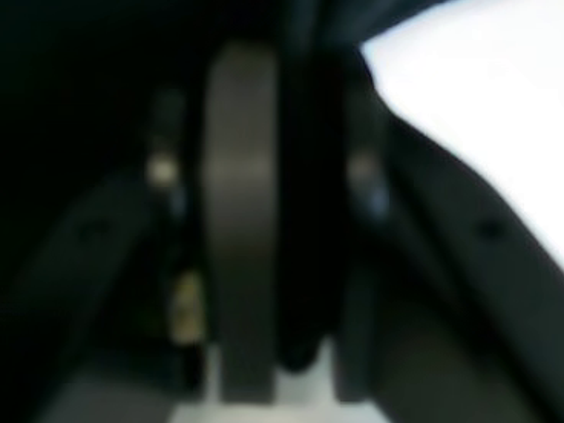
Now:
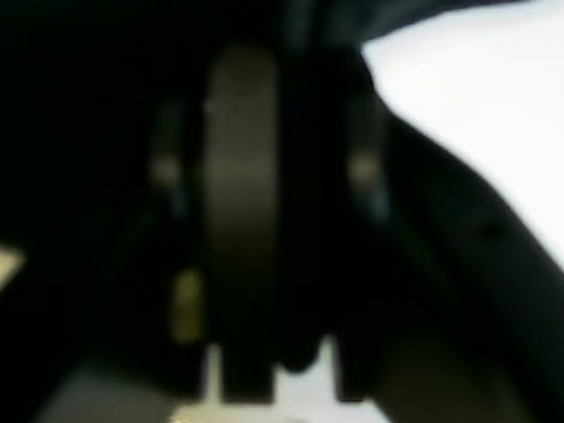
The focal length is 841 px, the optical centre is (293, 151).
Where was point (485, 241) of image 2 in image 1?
on the gripper
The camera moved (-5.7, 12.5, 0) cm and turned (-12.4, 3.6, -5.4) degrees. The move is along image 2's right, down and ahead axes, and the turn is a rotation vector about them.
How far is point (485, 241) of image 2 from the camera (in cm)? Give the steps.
Match in image 1: it moves with the camera, so can't triangulate
Estimated depth ~ 7.9 cm
